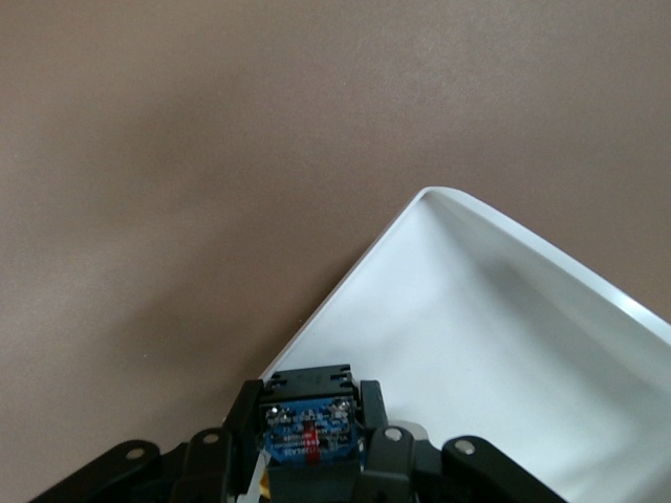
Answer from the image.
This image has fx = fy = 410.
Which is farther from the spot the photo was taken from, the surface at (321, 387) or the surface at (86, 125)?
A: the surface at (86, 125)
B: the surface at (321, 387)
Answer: A: the surface at (86, 125)
